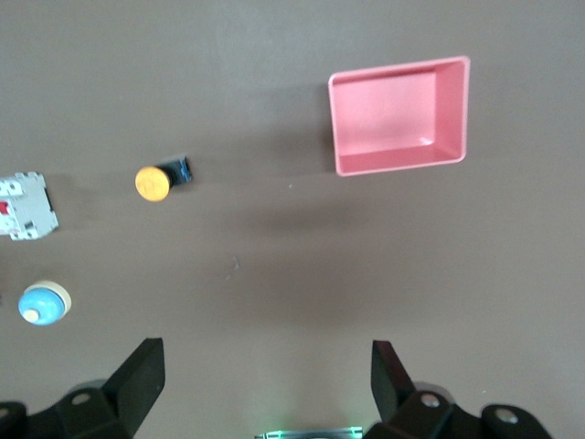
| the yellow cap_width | 40 mm |
